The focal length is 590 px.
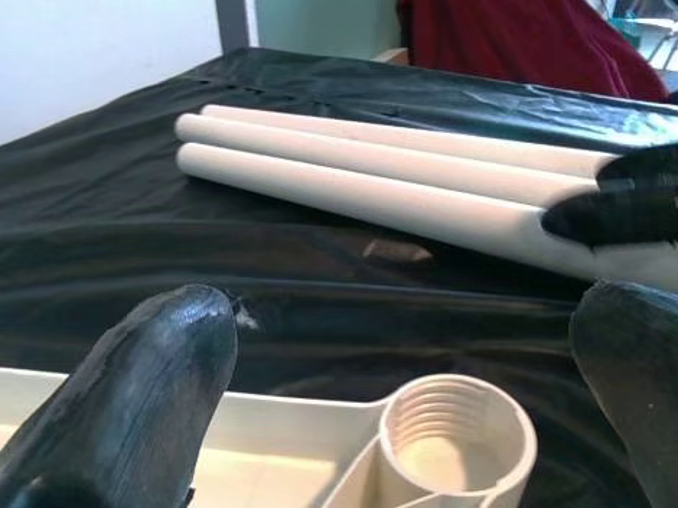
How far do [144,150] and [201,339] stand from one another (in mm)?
417

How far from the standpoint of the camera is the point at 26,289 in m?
0.31

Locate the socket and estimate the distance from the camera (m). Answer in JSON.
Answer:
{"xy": [455, 443], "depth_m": 0.241}

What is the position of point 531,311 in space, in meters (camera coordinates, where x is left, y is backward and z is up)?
(-0.099, -0.296, -0.029)

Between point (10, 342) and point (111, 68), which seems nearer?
point (10, 342)

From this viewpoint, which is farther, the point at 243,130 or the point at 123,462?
the point at 243,130

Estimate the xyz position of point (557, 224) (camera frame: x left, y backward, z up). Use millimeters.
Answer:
(-116, -305, 16)

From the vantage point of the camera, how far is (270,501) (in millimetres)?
209

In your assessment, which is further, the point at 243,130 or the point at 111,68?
the point at 111,68

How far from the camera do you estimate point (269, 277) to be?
0.33 meters

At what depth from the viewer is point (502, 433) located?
0.23m

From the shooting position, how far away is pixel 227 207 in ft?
1.34

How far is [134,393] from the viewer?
0.224ft

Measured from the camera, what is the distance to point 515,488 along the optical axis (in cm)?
20.3

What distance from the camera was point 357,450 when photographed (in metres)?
0.22

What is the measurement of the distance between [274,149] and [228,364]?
37.0cm

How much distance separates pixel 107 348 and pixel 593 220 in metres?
0.27

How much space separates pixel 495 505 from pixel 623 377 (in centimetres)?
13.4
